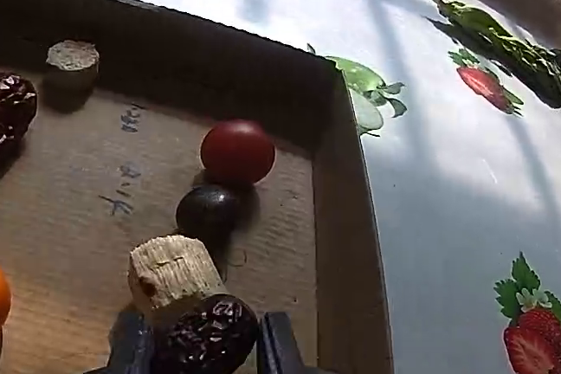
open gripper how much for the red fruit at column 239, row 154?
Answer:
Approximately 3.2 cm
Tell me how far into the scene the red fruit at column 239, row 154 sits, measured from the camera.
Answer:
Approximately 22.2 cm
